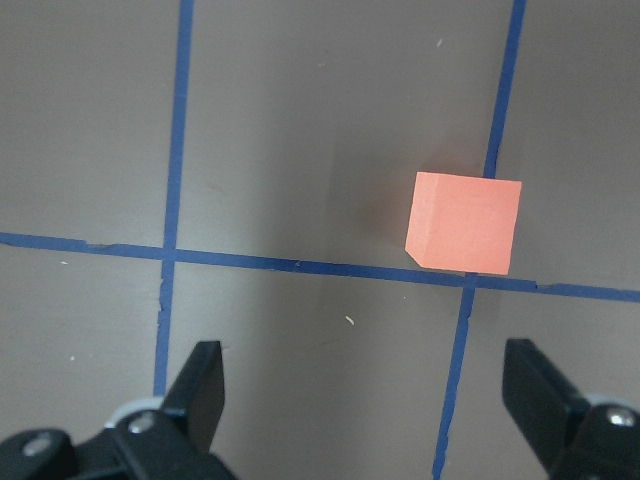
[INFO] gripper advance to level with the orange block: 16 centimetres
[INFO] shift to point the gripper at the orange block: right: 7 centimetres / up: 2 centimetres
